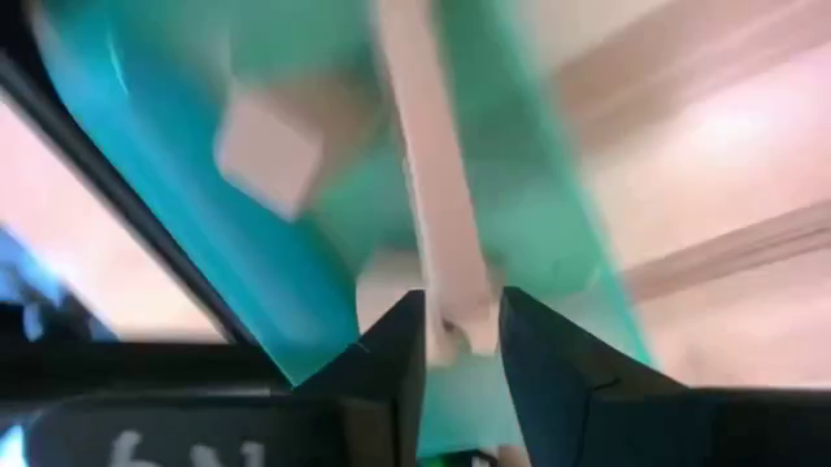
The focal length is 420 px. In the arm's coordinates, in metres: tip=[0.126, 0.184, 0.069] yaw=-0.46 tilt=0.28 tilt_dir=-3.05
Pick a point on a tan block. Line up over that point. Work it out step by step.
Tan block: pixel (435, 221)
Where the gripper would land: (490, 191)
Offset right in the picture ≈ -0.009 m
Offset up in the picture ≈ 0.018 m, after correcting for the viewing angle (in raw pixels, the point is below the landing spot)
Picture right, in the arm's axes = (cos(yaw), sin(yaw)) = (cos(-0.46), sin(-0.46)) = (0.896, -0.444)
Picture up, in the arm's axes = (-sin(yaw), cos(yaw)) = (0.444, 0.896)
Move = offset right × picture right + offset up × picture up = -0.009 × (0.896, -0.444) + 0.018 × (0.444, 0.896) = (0.000, 0.020) m
Goal = tip + move = (0.126, 0.184) + (0.000, 0.020) = (0.126, 0.204) m
Distance to move = √(0.000² + 0.020²) = 0.02000 m
Lined up already (within 0.02 m)? 0.02000 ≥ 0.02, so no
